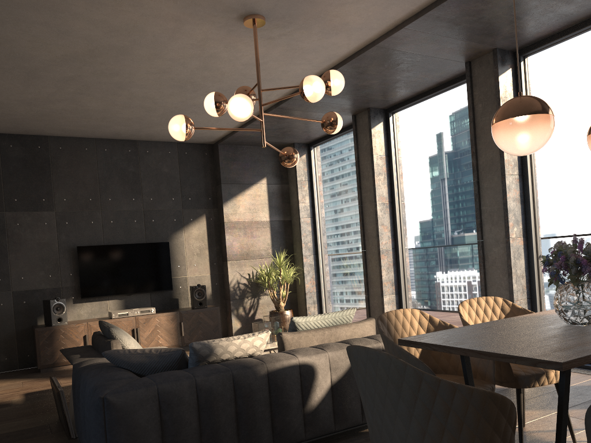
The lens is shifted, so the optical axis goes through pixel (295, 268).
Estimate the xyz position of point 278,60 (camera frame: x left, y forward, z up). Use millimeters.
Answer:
(162, 4844, 1977)

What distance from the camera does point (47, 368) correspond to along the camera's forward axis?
6295mm

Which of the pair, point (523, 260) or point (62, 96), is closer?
point (523, 260)

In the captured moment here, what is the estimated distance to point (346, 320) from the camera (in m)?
3.58

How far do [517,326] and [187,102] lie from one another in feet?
15.5

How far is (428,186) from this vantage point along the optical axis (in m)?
6.10

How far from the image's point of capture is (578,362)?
5.43ft

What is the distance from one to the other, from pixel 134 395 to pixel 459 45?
4.16 meters

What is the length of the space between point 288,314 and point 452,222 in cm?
297

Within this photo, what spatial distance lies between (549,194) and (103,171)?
5654 mm

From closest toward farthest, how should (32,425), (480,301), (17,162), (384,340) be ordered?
(384,340) < (480,301) < (32,425) < (17,162)

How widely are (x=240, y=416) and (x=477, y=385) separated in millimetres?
1253

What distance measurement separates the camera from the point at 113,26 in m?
3.94

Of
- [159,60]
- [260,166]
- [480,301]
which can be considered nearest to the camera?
[480,301]

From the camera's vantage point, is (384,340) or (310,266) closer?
(384,340)

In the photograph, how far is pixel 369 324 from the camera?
3.62 metres

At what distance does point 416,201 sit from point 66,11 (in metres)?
4.22

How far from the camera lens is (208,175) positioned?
312 inches

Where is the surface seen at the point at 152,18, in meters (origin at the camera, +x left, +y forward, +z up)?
(1.09, 3.86, 1.89)

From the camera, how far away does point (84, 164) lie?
704cm

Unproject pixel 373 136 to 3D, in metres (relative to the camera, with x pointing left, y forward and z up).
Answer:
(-0.99, 6.49, 1.67)

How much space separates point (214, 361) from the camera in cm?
296

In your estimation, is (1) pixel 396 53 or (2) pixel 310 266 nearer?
(1) pixel 396 53
